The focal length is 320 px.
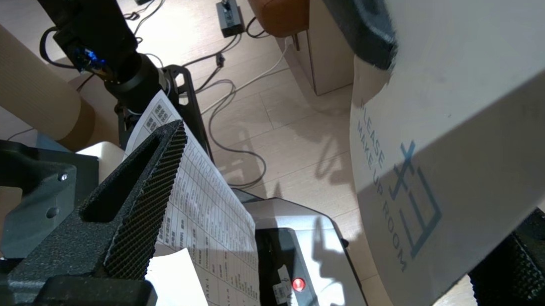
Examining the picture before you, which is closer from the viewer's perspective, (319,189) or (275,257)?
(275,257)

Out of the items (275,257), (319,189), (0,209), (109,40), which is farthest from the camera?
(0,209)

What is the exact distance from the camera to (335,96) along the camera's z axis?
1.24 metres

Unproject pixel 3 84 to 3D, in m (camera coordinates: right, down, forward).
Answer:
(-0.870, -0.223, 1.049)

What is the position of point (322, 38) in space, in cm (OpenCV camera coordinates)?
(16.1, -37.9, 105.2)

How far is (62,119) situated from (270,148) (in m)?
0.82

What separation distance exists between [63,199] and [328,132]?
40.22 inches

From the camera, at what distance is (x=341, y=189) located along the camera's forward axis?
3.416 ft

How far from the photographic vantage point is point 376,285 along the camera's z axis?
87.9 cm

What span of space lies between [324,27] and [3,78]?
1.04 meters

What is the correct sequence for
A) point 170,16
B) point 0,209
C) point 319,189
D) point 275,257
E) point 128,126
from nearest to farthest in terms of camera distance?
1. point 128,126
2. point 275,257
3. point 319,189
4. point 0,209
5. point 170,16

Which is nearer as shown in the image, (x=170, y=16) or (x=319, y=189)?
(x=319, y=189)

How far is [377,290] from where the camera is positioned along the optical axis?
2.859 feet

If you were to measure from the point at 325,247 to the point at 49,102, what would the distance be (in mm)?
1130

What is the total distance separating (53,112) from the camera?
122.3 centimetres

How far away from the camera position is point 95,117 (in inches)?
57.36

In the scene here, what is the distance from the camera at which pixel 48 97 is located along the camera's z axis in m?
1.19

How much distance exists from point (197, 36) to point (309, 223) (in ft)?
3.99

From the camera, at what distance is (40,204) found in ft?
0.64

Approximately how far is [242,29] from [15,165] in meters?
1.45

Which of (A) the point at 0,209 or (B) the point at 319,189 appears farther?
(A) the point at 0,209

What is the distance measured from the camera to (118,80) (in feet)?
1.52

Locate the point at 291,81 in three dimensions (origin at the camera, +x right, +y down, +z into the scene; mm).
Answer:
(75, -296, 1320)
